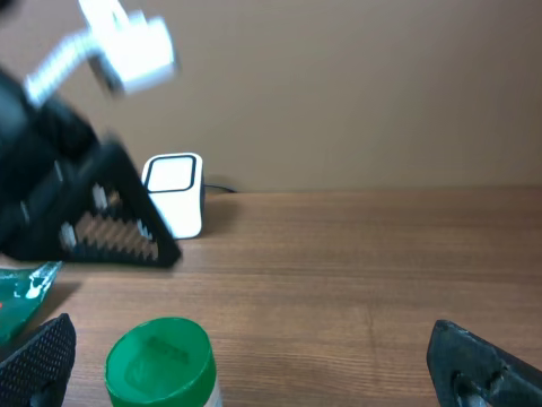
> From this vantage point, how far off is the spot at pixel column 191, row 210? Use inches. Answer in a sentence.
The distance between the lens and the spot at pixel column 191, row 210 is 19.4 inches.
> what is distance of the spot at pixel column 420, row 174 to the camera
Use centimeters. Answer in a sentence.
The depth of the spot at pixel column 420, row 174 is 61.6 centimeters.
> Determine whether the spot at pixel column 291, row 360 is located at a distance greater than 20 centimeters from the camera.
Yes.
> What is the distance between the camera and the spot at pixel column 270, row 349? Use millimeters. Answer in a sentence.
The spot at pixel column 270, row 349 has a depth from the camera of 328 millimeters.
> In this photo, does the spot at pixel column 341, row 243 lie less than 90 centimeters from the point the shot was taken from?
Yes.
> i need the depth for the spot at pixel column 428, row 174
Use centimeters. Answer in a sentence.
The spot at pixel column 428, row 174 is at a depth of 61.5 centimeters.
